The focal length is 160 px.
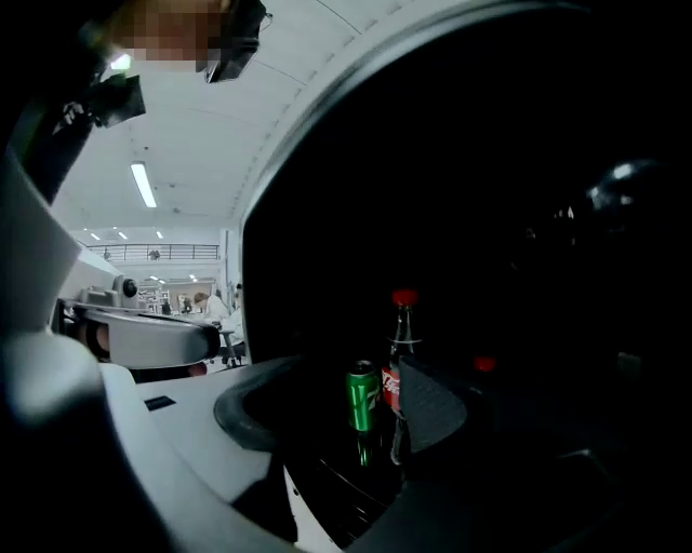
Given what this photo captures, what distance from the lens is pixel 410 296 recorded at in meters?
0.152

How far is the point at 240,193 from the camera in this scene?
2.444 m

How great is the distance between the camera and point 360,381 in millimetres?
227

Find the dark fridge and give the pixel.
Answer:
(542, 216)

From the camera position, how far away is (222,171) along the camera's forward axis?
5.883ft

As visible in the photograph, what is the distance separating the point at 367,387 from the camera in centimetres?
22.4

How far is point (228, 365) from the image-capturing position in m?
1.440

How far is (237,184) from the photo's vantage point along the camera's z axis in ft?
7.166

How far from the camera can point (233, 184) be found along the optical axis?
7.041 feet

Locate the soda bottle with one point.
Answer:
(401,356)

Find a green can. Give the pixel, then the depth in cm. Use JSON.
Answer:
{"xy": [363, 396], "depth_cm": 22.1}
